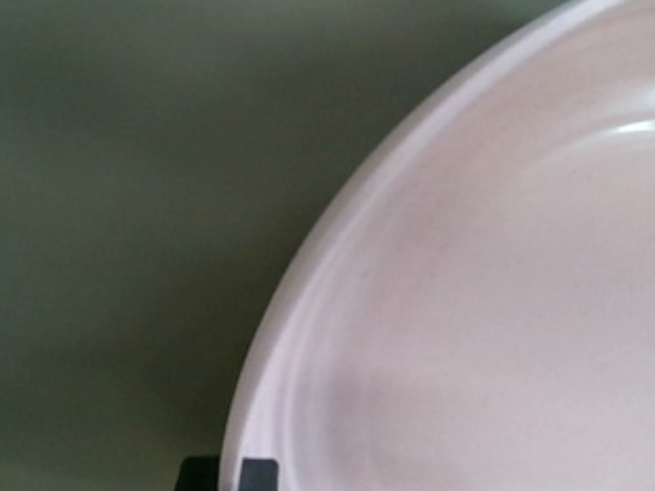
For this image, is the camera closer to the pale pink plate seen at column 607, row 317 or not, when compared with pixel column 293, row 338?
Nope
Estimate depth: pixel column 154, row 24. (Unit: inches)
8.3 in
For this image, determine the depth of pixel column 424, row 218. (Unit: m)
0.204 m
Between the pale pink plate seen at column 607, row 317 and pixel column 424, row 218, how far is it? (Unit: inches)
2.7 in
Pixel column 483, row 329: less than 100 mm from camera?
Nope
